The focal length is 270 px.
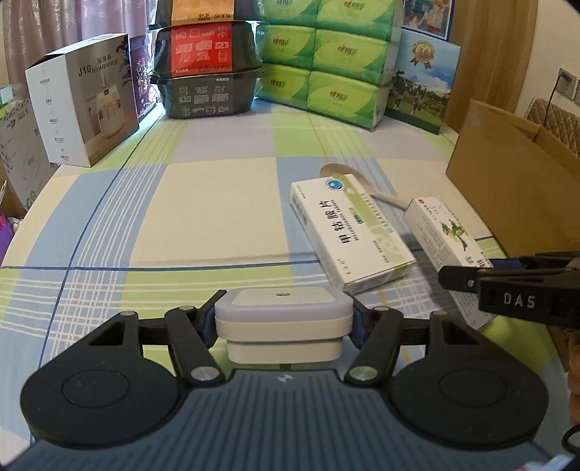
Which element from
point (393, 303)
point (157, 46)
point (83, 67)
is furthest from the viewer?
point (157, 46)

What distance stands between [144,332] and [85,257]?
0.622 ft

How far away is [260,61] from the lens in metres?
0.416

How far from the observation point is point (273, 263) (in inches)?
8.93

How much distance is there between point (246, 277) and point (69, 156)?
13.82 inches

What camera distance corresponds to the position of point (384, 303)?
0.203 metres

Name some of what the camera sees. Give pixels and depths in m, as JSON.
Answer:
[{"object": "small white square night light", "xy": [284, 315], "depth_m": 0.105}, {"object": "humidifier carton", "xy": [79, 97], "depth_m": 0.251}]

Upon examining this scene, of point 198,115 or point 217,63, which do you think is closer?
point 217,63

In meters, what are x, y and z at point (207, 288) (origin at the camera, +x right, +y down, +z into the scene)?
(-0.061, 0.045, 0.204)

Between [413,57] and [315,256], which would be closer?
[315,256]

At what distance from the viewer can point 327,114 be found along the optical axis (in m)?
0.462

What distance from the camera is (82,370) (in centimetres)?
4.9

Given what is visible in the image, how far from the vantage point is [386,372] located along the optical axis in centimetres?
6.1

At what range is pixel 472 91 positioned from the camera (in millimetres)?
580

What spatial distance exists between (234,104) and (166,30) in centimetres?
18.7

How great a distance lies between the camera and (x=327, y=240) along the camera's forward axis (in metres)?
0.216

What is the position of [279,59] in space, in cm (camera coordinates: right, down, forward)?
(-1.1, -32.6, 44.1)

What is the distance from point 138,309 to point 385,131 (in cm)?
46.4
